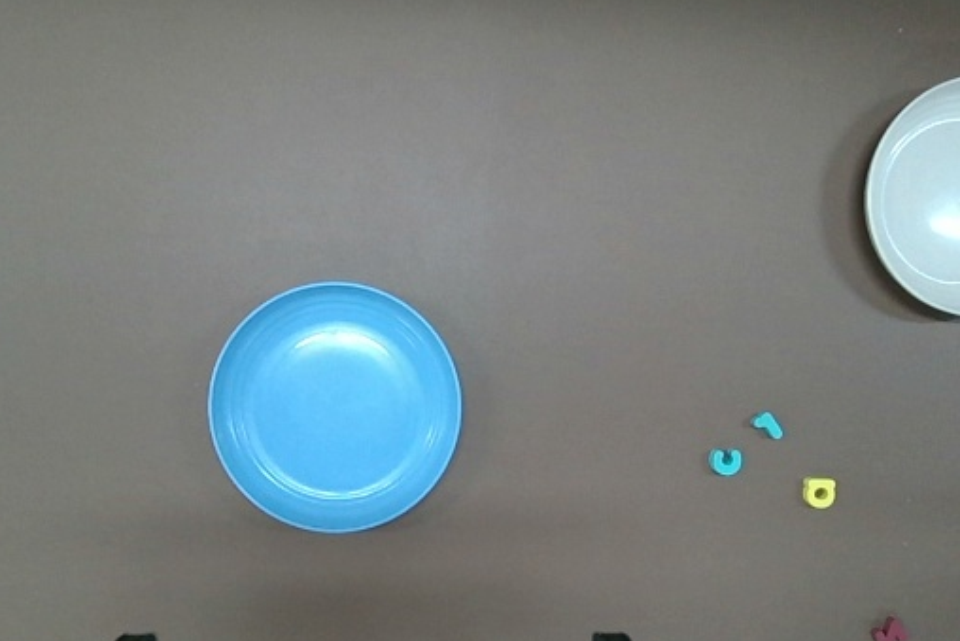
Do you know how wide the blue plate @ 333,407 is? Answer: 19.9 centimetres
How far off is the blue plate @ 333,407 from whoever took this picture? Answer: 59.4 centimetres
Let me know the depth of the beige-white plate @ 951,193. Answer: 61.7 centimetres
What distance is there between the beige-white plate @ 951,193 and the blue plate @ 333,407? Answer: 55.3 centimetres
